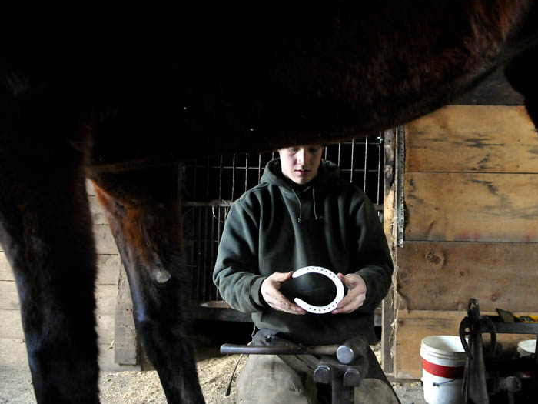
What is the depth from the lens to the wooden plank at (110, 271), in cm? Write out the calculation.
Opposite edges: (108, 255), (108, 284)
Actual span across the view ~ 14.3 cm
Apparent span = 284 - 255 = 29 px
Focal length ~ 470 px
Distance from the camera = focal length * actual span / apparent span = 470 * 14.3 / 29 = 231.8 cm
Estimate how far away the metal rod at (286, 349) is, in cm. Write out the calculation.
Opposite edges: (219, 349), (337, 350)
Actual span across the view ~ 22.0 cm
Apparent span = sqrt((337 - 219)**2 + (350 - 349)**2) = 118 px
Distance from the camera = focal length * actual span / apparent span = 470 * 22.0 / 118 = 87.6 cm
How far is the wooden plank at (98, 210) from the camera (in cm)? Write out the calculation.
Opposite edges: (92, 195), (101, 225)
Actual span across the view ~ 14.7 cm
Apparent span = sqrt((101 - 92)**2 + (225 - 195)**2) = 31 px
Distance from the camera = focal length * actual span / apparent span = 470 * 14.7 / 31 = 222.9 cm
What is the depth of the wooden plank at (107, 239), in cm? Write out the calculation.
Opposite edges: (101, 224), (108, 254)
Actual span across the view ~ 15.0 cm
Apparent span = sqrt((108 - 101)**2 + (254 - 224)**2) = 31 px
Distance from the camera = focal length * actual span / apparent span = 470 * 15.0 / 31 = 227.4 cm
